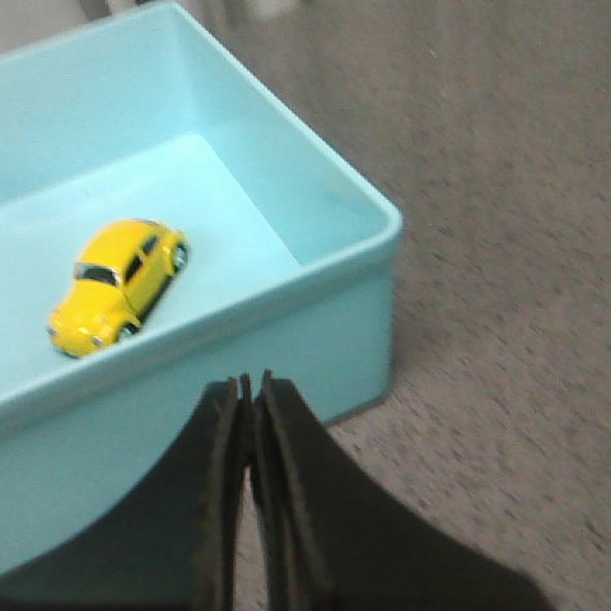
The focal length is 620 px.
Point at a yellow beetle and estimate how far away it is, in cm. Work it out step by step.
Location: (124, 270)
Endpoints: (67, 353), (158, 223)
Apparent span = sqrt((158 - 67)**2 + (353 - 223)**2) = 159 px
Real span ~ 9.3 cm
Depth = focal length * real span / apparent span = 620 * 9.3 / 159 = 36.3 cm
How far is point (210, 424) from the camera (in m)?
0.101
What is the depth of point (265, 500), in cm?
10.4
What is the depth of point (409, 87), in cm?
51.2
